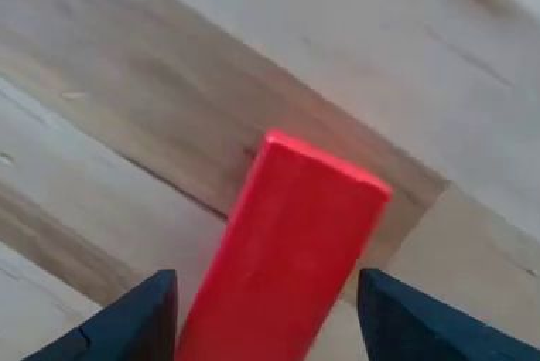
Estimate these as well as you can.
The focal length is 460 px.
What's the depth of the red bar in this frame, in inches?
4.0 inches
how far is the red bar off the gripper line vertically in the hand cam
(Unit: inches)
0.3 inches up
